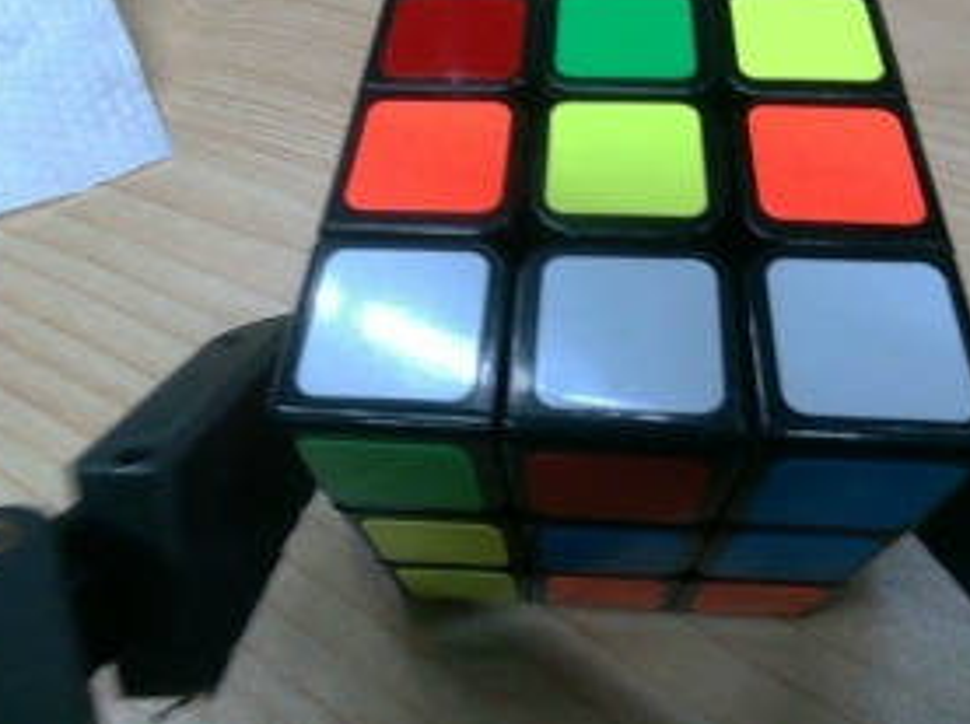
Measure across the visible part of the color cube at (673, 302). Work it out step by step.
Real size: about 5.2 cm
Edges: (302, 302), (964, 302)
Size in the image = 964 - 302 = 662 px
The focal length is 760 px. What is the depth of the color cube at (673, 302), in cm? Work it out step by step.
Distance from the camera = focal length * real size / size in the image = 760 * 5.2 / 662 = 6.0 cm
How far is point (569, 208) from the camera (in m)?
0.065
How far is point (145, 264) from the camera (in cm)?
13.9
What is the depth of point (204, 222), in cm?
14.3
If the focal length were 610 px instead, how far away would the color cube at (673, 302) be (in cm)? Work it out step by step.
Distance from the camera = focal length * real size / size in the image = 610 * 5.2 / 662 = 4.8 cm
